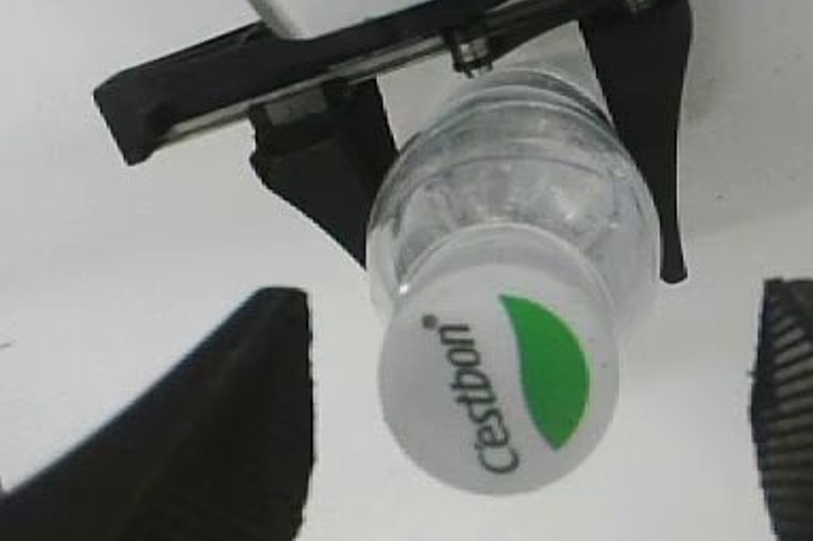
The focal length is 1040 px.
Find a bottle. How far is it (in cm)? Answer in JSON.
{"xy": [475, 341], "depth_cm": 13.7}
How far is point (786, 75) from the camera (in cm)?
30.4
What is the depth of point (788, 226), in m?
0.309
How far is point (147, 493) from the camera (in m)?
0.078
